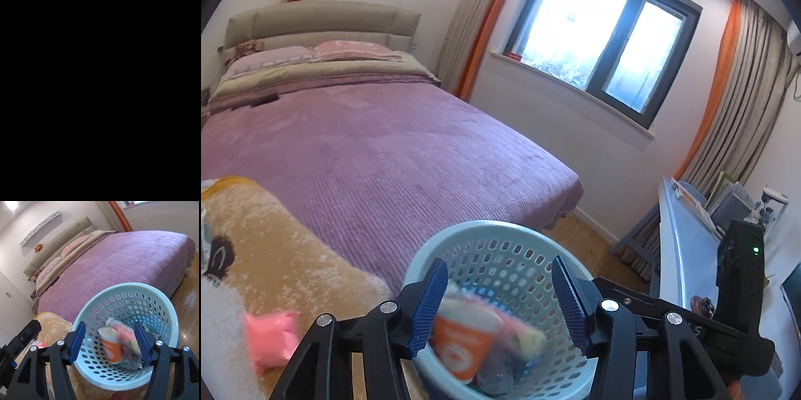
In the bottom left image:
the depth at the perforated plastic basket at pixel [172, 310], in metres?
Depth: 0.155 metres.
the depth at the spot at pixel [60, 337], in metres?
Depth: 0.272 metres.
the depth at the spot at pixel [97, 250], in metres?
Depth: 1.210 metres.
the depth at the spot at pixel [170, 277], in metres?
Depth: 0.540 metres.
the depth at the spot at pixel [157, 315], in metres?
Depth: 0.244 metres.
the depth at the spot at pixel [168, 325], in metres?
Depth: 0.158 metres.
